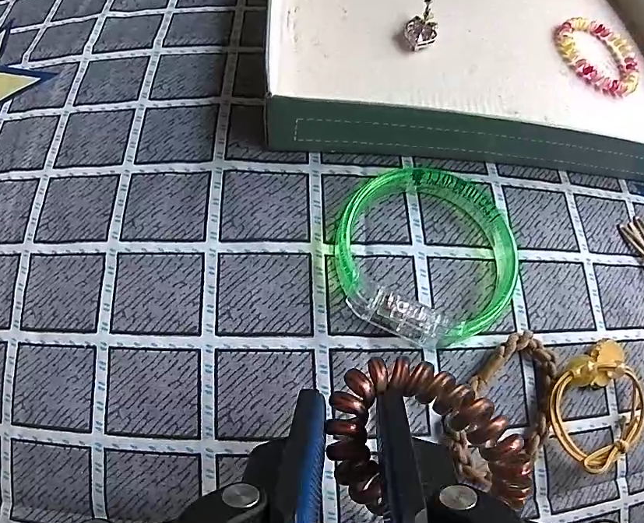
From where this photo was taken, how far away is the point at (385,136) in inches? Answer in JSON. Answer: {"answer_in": 8.1}
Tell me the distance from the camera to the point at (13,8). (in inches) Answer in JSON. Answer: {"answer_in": 9.9}
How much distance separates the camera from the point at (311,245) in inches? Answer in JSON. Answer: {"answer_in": 7.8}
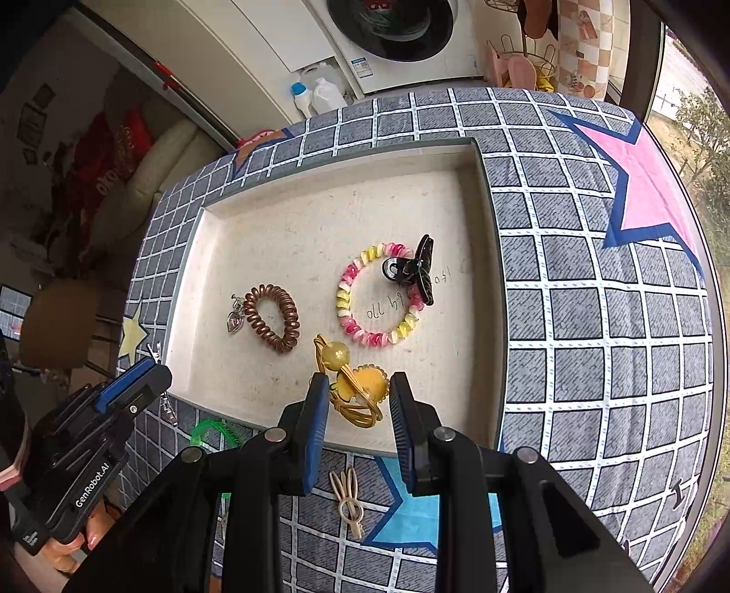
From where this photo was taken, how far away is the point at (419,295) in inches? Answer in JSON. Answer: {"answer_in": 6.9}
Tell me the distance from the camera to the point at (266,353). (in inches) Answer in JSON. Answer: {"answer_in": 8.7}
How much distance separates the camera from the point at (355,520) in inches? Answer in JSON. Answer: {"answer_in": 6.1}
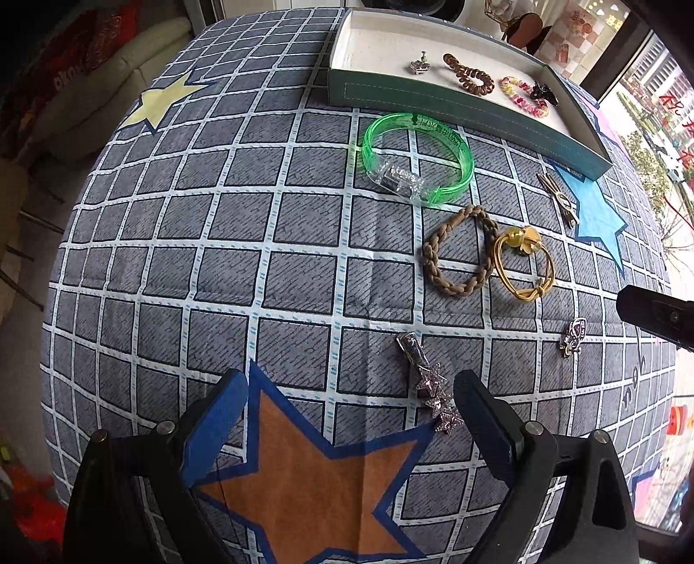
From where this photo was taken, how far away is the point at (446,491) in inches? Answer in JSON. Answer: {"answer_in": 4.7}
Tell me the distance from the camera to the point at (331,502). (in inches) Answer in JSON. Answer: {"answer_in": 4.6}
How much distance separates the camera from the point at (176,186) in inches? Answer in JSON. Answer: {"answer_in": 6.0}
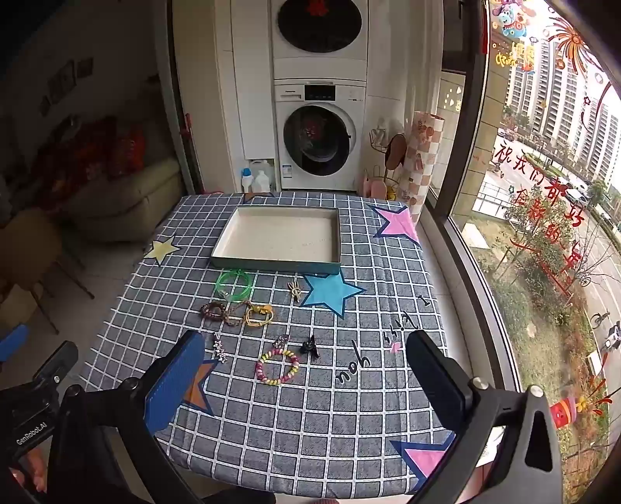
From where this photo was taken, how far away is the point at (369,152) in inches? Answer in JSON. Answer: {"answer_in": 59.9}
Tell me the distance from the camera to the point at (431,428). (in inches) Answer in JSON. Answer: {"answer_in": 11.2}
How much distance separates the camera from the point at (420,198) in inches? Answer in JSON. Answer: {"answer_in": 48.3}
